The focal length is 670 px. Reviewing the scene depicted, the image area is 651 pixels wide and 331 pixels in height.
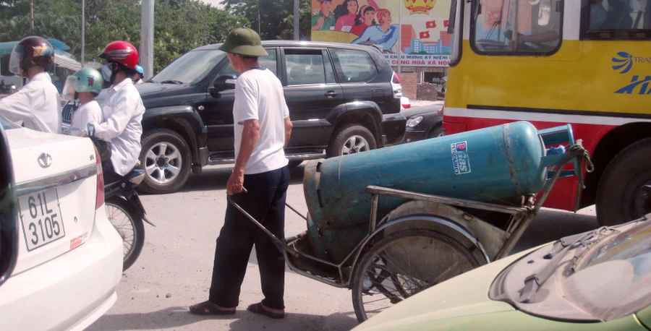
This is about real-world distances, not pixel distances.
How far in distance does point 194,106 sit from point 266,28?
192ft

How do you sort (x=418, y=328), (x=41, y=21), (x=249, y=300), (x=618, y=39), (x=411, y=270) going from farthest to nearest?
(x=41, y=21) > (x=618, y=39) > (x=249, y=300) > (x=411, y=270) > (x=418, y=328)

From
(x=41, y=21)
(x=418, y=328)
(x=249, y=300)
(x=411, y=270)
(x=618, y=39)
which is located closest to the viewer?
(x=418, y=328)

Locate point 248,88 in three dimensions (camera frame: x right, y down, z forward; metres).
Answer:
(-0.47, -0.47, 4.11)

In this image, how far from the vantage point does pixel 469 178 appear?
12.3ft

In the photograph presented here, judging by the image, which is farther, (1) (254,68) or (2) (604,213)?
(2) (604,213)

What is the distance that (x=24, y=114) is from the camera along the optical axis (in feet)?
15.7

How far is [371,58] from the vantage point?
1026 centimetres

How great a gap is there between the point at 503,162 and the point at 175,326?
2268 millimetres

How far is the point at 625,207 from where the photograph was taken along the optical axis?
18.6 feet

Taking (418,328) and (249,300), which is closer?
(418,328)

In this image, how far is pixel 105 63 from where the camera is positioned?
5211 millimetres

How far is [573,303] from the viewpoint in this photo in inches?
84.0

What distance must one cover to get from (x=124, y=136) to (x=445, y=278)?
274 centimetres

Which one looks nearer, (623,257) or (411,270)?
(623,257)

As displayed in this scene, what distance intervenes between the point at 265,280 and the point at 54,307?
173 cm

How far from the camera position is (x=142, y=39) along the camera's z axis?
13102 mm

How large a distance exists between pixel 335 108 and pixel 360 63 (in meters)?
1.04

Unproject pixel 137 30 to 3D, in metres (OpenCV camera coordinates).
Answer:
(-11.27, -8.10, 40.44)

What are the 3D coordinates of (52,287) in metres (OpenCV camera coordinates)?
(-1.16, 0.52, 2.87)

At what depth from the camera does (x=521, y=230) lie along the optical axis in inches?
144

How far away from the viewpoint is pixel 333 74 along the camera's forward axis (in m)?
9.70

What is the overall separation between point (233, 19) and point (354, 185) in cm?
5417
